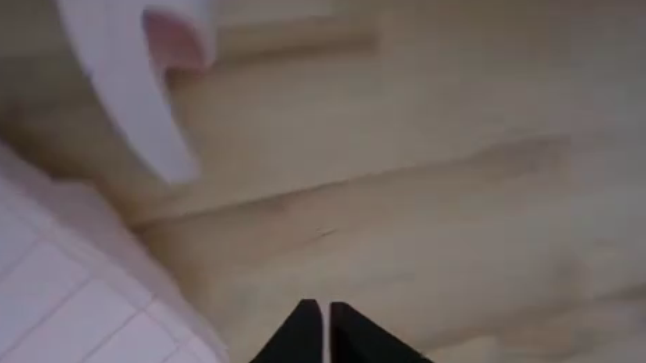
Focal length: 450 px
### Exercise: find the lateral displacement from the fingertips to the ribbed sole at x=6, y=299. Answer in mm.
Left 135 mm.

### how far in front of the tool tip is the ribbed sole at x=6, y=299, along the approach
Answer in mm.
82 mm.

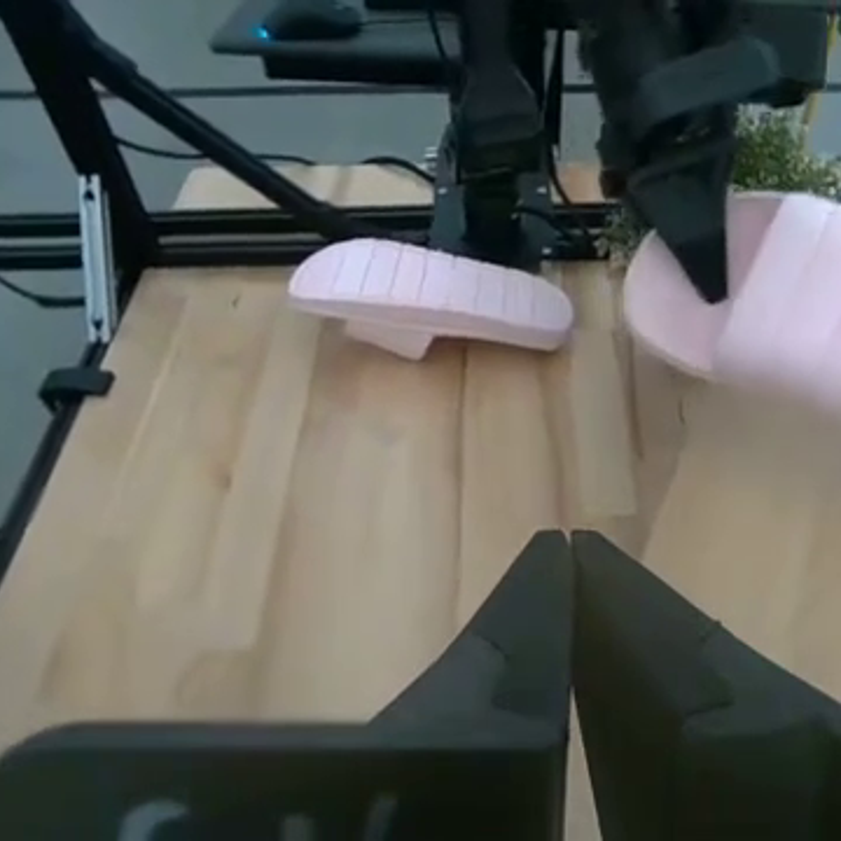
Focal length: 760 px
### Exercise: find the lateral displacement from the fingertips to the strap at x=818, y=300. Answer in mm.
Right 135 mm.

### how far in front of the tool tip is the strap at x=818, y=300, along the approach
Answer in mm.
251 mm.

